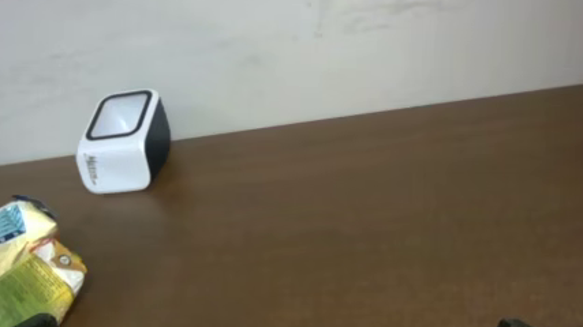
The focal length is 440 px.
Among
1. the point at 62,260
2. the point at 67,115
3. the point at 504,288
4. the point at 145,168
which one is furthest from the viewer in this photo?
the point at 67,115

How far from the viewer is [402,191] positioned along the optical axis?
443mm

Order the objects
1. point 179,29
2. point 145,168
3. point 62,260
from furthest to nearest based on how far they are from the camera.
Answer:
point 179,29 → point 145,168 → point 62,260

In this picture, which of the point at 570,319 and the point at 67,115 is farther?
the point at 67,115

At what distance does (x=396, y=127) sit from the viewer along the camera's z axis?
575 millimetres

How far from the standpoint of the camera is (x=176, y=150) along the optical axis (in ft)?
2.031

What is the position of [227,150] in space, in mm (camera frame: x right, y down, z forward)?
(-86, -17, 592)

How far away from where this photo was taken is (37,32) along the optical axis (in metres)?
0.587

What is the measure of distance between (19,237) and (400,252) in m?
0.303

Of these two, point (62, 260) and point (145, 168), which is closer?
point (62, 260)

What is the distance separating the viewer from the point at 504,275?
1.069ft

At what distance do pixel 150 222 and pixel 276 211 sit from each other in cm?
13.6

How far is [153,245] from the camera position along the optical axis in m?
0.427

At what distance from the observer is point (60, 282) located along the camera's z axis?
336 mm

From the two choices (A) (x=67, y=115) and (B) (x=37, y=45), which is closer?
(B) (x=37, y=45)

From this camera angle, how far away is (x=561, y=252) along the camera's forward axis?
13.32 inches

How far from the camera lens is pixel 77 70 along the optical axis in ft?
2.005

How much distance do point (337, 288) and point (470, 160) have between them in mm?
228

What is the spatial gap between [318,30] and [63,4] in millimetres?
334

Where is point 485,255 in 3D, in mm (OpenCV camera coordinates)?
(151, 72, 349)

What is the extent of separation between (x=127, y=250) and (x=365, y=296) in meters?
0.237

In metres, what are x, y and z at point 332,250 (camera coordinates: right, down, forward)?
(0.035, 0.075, 0.380)

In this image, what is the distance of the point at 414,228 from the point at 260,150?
9.82 inches
